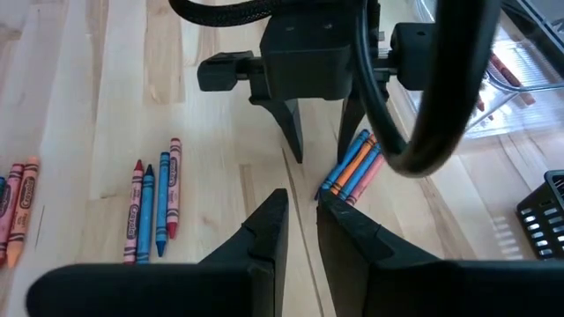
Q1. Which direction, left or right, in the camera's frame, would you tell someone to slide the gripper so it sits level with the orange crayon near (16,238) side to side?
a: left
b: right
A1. a

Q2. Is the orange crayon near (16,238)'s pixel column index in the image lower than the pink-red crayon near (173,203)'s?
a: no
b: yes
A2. b

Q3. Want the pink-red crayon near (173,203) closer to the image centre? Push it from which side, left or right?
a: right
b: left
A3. b

